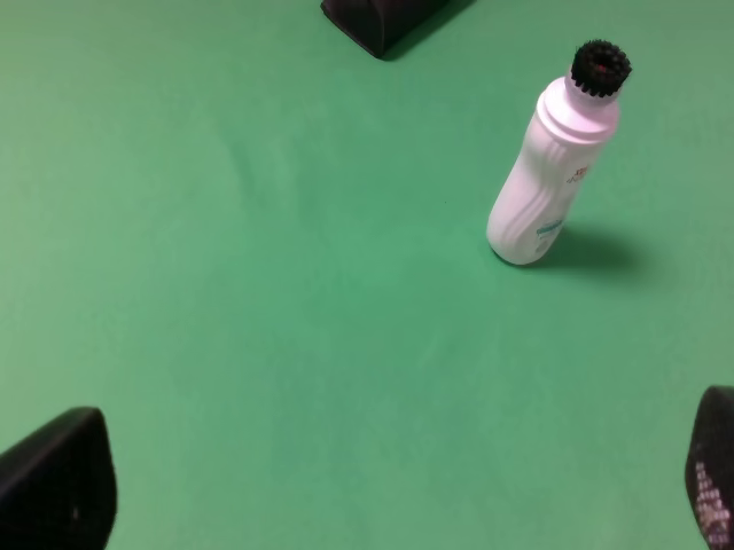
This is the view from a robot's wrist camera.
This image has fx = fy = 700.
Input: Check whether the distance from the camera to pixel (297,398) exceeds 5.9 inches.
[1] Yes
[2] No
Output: 1
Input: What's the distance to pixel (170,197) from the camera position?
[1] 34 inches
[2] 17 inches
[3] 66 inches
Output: 2
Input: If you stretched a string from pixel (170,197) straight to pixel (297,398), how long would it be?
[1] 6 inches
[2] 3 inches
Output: 1
